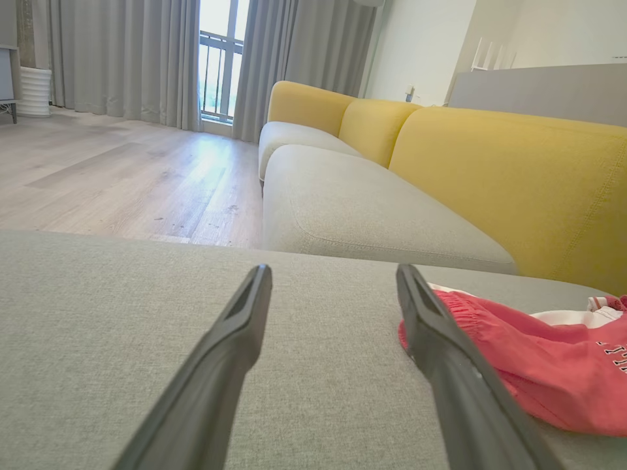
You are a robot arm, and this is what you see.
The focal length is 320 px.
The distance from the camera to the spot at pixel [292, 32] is 3.212 metres.
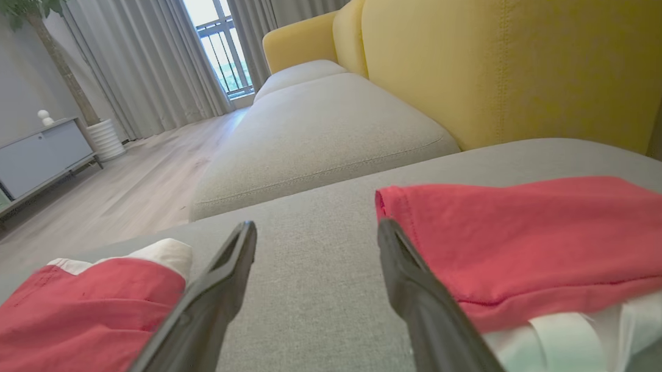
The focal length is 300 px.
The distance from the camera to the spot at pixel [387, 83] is 1.120 metres.
